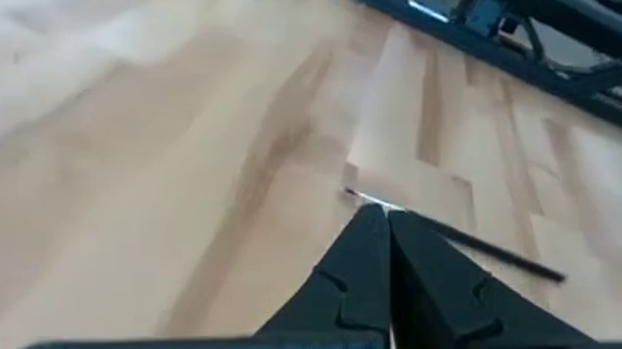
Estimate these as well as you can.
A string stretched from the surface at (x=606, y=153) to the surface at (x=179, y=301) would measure 46.5 cm.
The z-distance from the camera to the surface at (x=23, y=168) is 22.5 cm.
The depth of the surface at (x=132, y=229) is 22.2 cm.
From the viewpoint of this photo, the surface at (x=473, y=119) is 44.5 cm away.
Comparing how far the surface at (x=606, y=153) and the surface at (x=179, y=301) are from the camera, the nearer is the surface at (x=179, y=301).
